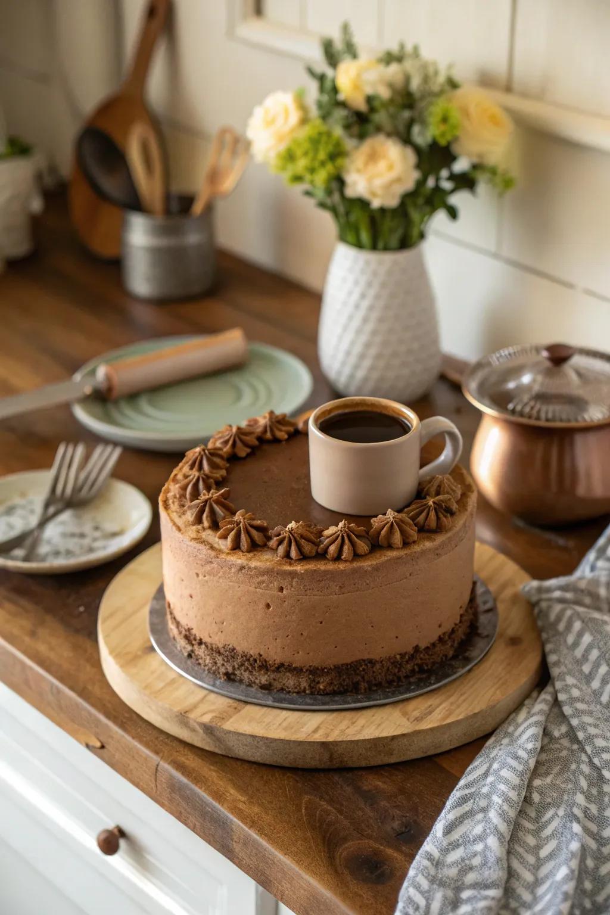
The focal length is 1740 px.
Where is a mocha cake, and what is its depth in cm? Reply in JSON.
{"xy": [308, 569], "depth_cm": 105.9}
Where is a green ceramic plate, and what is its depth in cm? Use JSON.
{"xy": [195, 398], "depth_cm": 152.1}
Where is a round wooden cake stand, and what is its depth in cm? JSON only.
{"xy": [317, 730], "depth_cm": 108.1}
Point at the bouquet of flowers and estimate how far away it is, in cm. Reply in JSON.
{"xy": [382, 142], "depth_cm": 137.4}
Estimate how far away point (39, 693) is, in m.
1.19
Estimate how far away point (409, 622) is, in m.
1.09
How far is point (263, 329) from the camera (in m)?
1.68
